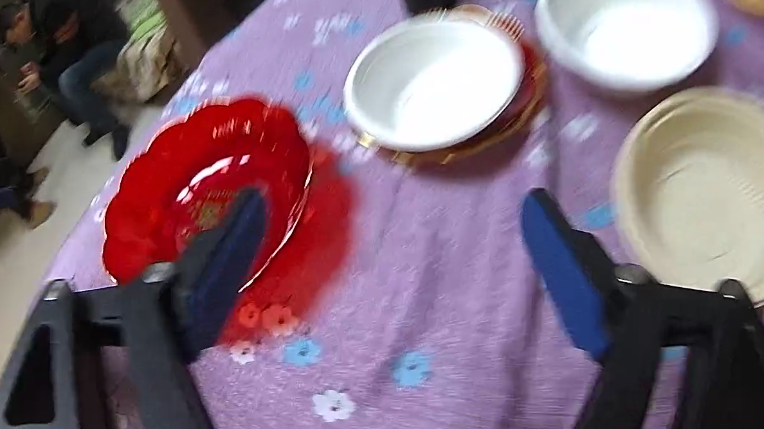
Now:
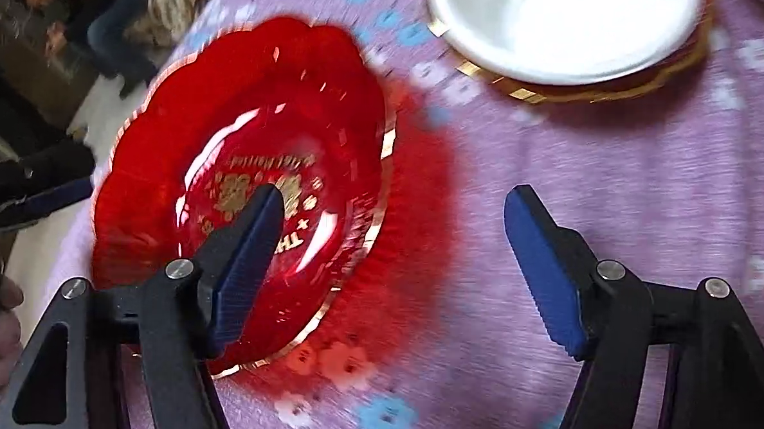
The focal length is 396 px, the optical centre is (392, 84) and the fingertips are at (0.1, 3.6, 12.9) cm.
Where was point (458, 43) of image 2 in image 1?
[356, 124]
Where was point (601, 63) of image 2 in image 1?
[446, 136]
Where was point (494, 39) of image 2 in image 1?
[384, 122]
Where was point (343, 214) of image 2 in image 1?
[282, 226]
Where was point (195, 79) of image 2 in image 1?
[185, 134]
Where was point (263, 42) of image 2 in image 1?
[236, 113]
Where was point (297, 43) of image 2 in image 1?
[258, 116]
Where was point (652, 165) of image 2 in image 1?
[480, 201]
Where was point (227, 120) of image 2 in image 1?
[206, 164]
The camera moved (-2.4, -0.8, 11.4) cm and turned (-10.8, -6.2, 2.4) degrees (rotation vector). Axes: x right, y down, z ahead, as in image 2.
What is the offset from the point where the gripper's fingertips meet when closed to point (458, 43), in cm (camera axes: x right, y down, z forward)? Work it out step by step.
Same point in image 1: (356, 124)
Lens distortion: small
With the camera's turn undone = (356, 124) rotated by (10.8, 6.2, -2.4) degrees = (399, 50)
Parallax in x = 399 - 458 = -59 px
Pixels from centre = 399 - 392 = 7 px
Depth = (focal length * move right - pixels from centre * move ahead) / parallax = (396 * (-2.4) - 7 * 11.4) / (-59) = (-950.4 - 79.8) / (-59) = -1030.2 / (-59) = 17.5 cm
Right of the camera = (x - centre x) * depth / focal length = (458 - 392) * 17.5 / 396 = 2.9 cm
Down from the camera = (y - centre y) * depth / focal length = (43 - 84) * 17.5 / 396 = -1.8 cm
From the fingertips = (right, down, depth) - fingertips = (2.9, -1.8, 17.5) - (0.1, 3.6, 12.9) = (2.8, -5.4, 4.6) cm
Would closing now pinch that exact spot? no
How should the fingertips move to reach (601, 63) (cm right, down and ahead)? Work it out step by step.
Same point in image 1: (446, 136)
Lens distortion: too large to triangulate
Depth ≈ 13.4 cm
Right of the camera ≈ 7.9 cm
Down from the camera ≈ -0.8 cm
From the fingertips = (right, down, depth) - fingertips = (7.9, -0.8, 13.4) - (0.1, 3.6, 12.9) = (7.8, -4.4, 0.5) cm
Would closing now pinch that exact spot? no
